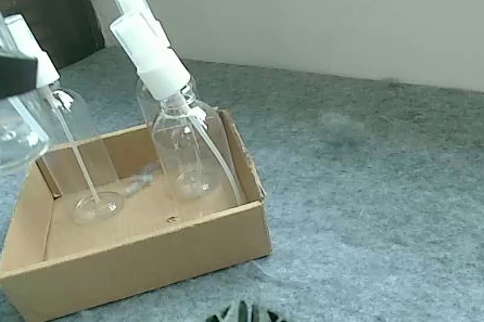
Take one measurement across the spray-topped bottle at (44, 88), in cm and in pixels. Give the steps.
Physical span ≈ 14.7 cm
Edges: (12, 16), (103, 218)
Span in pixels = √((103 - 12)² + (218 - 16)²) = 222 px
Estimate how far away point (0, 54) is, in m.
0.141
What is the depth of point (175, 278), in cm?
29.9
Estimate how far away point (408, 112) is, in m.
0.434
